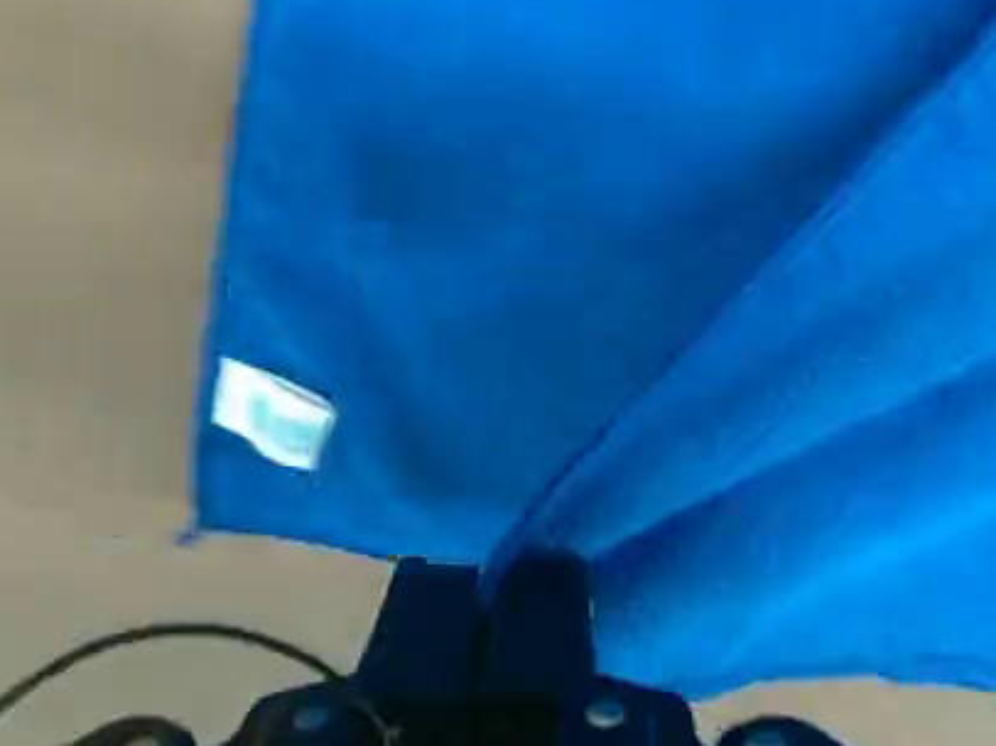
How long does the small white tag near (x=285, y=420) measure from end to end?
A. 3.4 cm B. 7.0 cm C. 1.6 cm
A

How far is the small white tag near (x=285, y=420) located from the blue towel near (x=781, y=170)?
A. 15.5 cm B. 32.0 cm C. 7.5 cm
A

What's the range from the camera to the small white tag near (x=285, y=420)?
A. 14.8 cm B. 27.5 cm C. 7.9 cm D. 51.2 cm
B

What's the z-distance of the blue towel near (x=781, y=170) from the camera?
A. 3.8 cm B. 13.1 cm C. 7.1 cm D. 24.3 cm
D

